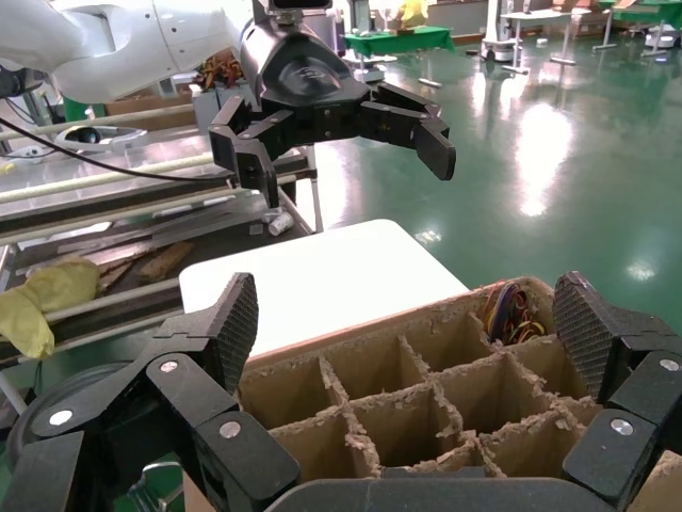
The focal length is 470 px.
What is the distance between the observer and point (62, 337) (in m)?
1.39

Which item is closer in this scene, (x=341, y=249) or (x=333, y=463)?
(x=333, y=463)

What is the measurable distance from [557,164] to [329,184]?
158.4 cm

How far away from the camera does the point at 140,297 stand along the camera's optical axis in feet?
4.87

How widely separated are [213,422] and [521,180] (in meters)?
3.15

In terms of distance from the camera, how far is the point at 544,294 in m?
0.56

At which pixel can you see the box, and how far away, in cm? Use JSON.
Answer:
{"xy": [376, 332], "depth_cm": 52.9}

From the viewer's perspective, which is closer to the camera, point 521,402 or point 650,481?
point 650,481

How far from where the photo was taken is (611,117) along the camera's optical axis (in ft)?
12.71

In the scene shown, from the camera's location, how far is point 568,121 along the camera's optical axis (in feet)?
12.72

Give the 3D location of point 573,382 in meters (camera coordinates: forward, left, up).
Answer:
(0.539, -0.282, -0.153)

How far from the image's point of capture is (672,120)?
12.266 ft

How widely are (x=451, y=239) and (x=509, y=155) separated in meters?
1.29

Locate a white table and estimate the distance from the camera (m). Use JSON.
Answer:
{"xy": [323, 277], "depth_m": 1.098}

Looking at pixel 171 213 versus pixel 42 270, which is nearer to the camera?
pixel 42 270

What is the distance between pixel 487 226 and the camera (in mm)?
2508

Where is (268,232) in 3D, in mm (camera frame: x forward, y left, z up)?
(1932, 294, 98)

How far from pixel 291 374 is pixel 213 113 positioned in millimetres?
1499

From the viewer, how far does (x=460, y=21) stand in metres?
6.32
